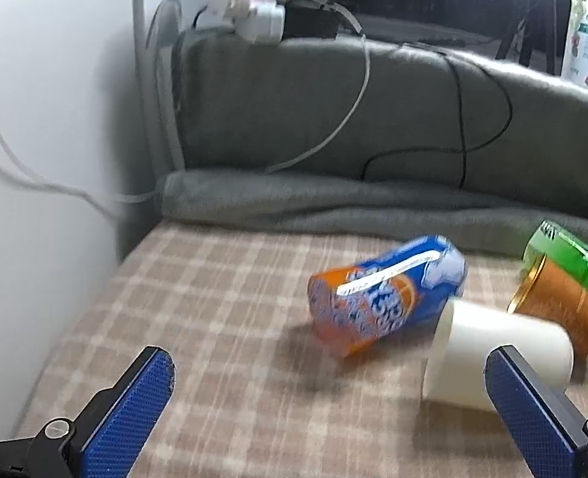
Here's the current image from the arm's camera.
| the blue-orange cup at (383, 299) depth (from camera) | 9.8 in. |
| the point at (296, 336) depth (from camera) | 11.3 in. |
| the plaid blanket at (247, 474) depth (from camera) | 7.6 in. |
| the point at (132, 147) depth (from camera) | 16.5 in. |
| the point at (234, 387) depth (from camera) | 9.8 in. |
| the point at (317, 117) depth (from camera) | 15.0 in. |
